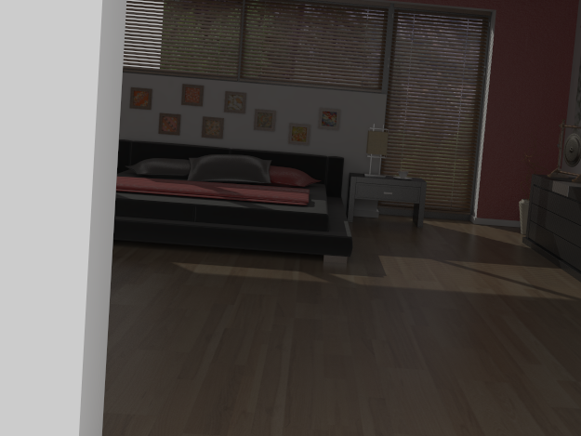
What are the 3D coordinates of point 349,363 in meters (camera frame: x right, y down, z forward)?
(0.25, 0.61, 3.47)

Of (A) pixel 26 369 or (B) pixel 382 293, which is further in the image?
(B) pixel 382 293

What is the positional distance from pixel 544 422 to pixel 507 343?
1.00 metres

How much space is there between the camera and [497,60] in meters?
7.85

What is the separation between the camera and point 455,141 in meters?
8.21

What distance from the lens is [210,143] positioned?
7955mm

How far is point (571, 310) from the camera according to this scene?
4666 millimetres

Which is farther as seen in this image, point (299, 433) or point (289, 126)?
point (289, 126)

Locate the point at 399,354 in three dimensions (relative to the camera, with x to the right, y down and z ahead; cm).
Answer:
(48, 60, 363)

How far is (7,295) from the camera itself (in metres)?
1.71

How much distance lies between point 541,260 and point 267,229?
219 centimetres

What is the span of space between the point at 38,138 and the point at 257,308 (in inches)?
106

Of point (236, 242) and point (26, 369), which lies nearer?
point (26, 369)

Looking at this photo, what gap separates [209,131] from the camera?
7936mm

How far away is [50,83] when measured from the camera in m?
1.64

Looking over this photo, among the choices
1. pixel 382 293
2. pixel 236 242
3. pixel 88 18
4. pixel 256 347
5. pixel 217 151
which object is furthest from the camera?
pixel 217 151

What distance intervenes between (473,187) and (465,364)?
492cm

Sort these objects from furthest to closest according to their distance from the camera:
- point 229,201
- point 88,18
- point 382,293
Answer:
point 229,201 → point 382,293 → point 88,18

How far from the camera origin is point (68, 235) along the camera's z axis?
169 cm

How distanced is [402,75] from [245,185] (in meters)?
2.29

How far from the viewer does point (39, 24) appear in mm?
1630

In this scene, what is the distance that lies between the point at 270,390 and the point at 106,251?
4.63 ft

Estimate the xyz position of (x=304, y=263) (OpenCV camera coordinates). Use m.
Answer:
(0.10, 0.30, 5.51)
